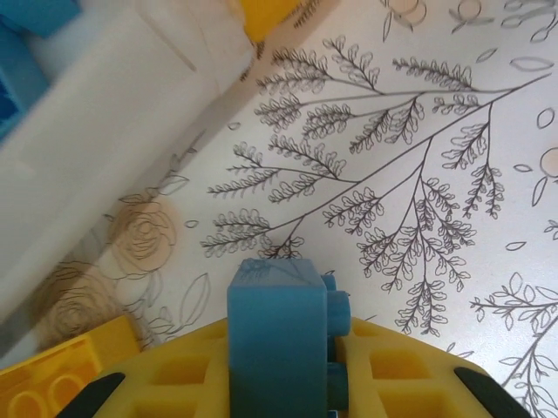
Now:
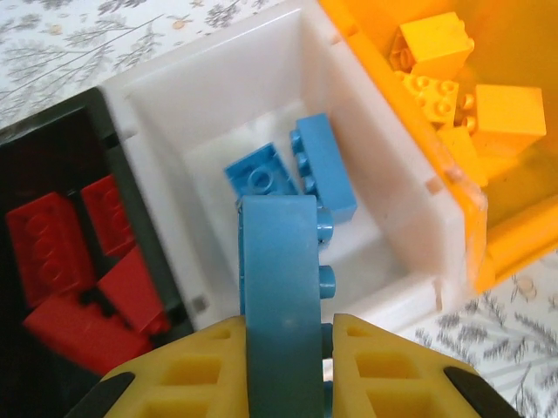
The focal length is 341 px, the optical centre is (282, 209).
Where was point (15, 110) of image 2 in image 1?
out of view
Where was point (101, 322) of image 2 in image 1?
out of view
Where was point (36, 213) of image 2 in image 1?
out of view
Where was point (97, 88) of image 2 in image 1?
out of view
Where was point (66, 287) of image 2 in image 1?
out of view
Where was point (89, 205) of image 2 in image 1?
out of view
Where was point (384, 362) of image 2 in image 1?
on the gripper
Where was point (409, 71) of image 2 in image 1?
out of view
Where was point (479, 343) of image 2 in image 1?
[341, 131]
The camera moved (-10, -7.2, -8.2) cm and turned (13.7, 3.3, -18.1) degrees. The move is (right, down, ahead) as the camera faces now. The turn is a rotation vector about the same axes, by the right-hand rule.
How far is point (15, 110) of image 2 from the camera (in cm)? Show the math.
Same point in image 1: out of view, so can't triangulate
Depth ≈ 26.5 cm
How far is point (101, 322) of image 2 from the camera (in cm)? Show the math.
Same point in image 1: out of view, so can't triangulate
Depth ≈ 18.4 cm
